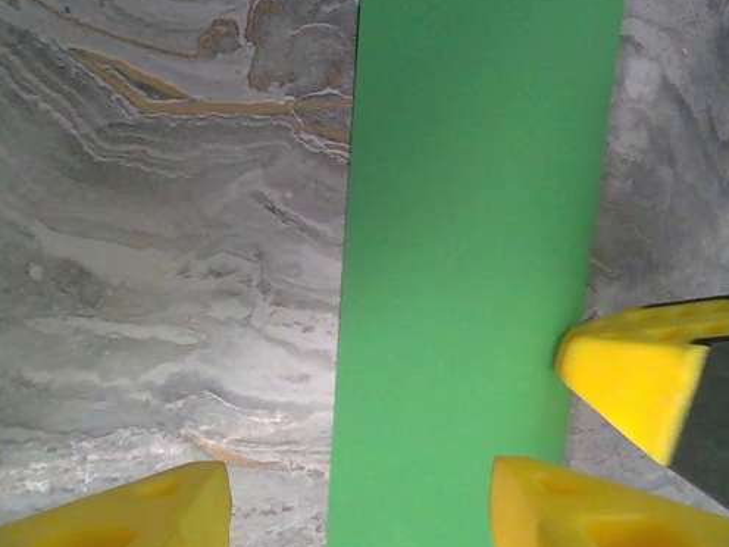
> Is point [287, 19] farther from the camera than point [679, 53]?
no
> how far is it point [219, 315] to point [679, 53]
Measure in centimeters. Digits only.
20.2
> What's the depth of point [219, 315] in this frame? Measure in centimeters. Digits only.
12.4
> Checking: how far is point [443, 466] from my camera right now? Measure in centimeters. Digits only.
17.9
> depth of point [335, 125]
Measure in centimeters. Digits only.
13.4
> what is distance of point [597, 172] to the camera
Measure in centimeters. Digits only.
20.1
> Under 10 cm from the camera, point [498, 396]?
no
